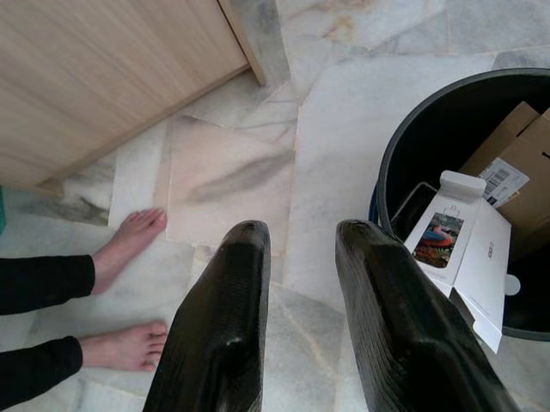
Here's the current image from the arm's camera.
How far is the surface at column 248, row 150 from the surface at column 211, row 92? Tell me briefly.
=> 0.182 metres
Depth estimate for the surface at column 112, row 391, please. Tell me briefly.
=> Maybe 0.744 metres.
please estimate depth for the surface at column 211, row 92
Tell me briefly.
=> I'd say 0.826 metres.
